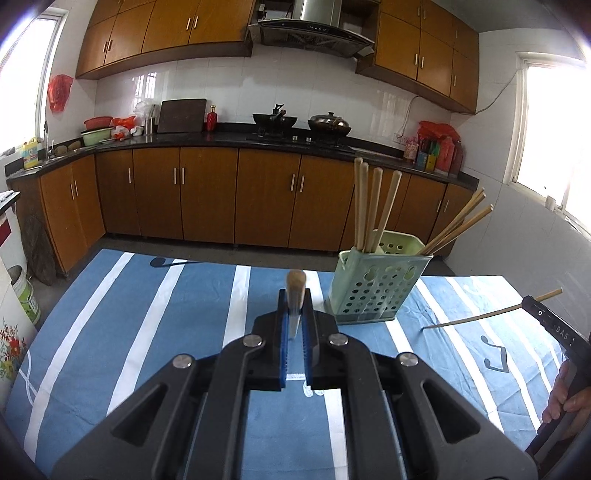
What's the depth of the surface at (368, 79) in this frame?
Approximately 1.58 m
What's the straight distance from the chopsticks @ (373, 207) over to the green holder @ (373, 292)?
Approximately 0.16 m
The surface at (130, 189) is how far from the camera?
Approximately 1.30 m
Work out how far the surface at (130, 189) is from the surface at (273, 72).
Approximately 1.46 m
